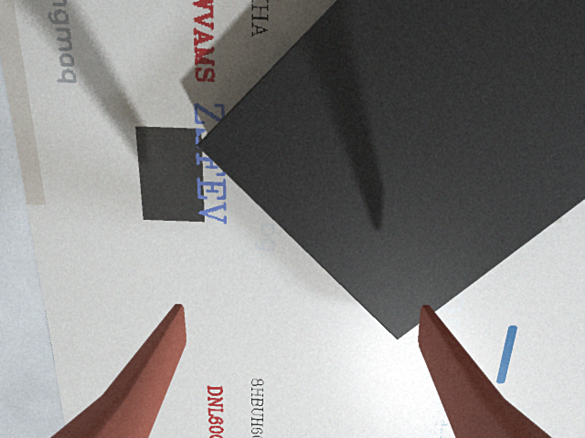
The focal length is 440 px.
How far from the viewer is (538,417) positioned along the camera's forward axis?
0.231 meters

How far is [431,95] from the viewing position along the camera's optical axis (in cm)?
15.6

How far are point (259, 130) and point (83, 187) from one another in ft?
0.290

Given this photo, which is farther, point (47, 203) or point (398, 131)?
point (47, 203)

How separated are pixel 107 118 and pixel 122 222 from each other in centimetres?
4.6

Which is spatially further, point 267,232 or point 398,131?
point 267,232

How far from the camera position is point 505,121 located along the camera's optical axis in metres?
0.159

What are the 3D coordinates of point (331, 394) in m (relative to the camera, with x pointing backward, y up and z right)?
(-0.229, -0.091, 0.020)

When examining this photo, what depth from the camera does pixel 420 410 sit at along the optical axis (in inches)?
9.10

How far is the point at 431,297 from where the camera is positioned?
7.19 inches

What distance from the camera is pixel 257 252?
0.203 meters

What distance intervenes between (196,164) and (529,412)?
8.32 inches

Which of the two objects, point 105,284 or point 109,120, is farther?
point 105,284

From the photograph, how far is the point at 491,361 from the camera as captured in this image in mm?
221

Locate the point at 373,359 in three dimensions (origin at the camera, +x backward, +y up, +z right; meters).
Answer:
(-0.221, -0.071, 0.041)

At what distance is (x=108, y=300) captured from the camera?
8.37 inches

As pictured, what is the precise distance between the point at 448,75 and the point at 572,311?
5.35 inches
